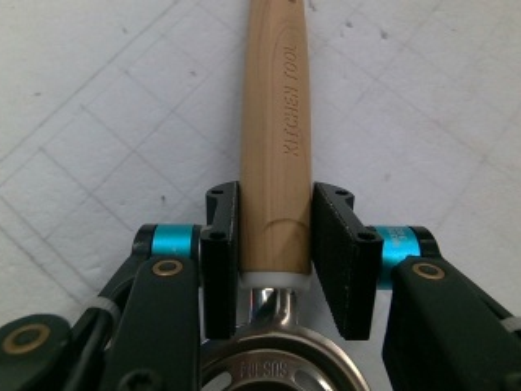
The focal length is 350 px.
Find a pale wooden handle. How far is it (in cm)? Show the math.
Pixel: (277, 158)
Endpoints: (243, 136), (308, 136)
Size in the image = 308 - 243 = 65 px
True size ≈ 1.7 cm
Distance from the camera = focal length * true size / size in the image = 350 * 1.7 / 65 = 9.2 cm
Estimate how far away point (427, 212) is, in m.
0.119
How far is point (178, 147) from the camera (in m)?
0.120
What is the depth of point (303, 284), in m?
0.089
